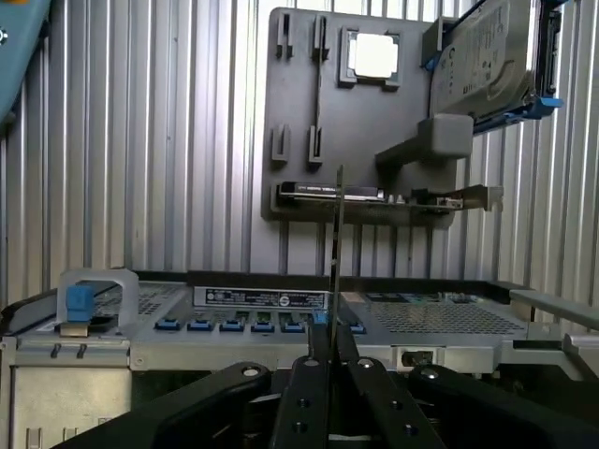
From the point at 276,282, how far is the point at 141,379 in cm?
16.7

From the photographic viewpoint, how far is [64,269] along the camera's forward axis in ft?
1.207

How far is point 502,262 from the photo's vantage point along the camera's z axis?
1.356ft

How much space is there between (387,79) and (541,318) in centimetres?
27.3

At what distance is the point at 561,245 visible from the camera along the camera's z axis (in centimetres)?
41.9

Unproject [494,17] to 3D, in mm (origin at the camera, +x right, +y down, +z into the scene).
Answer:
(152, -165, 283)

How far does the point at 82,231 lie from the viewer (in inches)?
14.50

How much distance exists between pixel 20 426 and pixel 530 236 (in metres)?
0.483

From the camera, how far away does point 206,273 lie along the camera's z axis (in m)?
0.368

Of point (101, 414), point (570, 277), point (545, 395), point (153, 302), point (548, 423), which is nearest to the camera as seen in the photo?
point (548, 423)

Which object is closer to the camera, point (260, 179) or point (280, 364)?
point (280, 364)

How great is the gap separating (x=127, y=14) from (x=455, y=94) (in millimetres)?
330

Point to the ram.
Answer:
[337,233]

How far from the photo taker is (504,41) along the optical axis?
10.69 inches

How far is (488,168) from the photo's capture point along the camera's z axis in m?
0.408

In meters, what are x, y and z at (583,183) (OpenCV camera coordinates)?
(0.328, -0.052, 0.420)

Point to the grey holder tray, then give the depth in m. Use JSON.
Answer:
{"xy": [299, 102], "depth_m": 0.376}

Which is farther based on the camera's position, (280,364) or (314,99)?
(314,99)

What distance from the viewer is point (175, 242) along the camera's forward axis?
0.378 meters
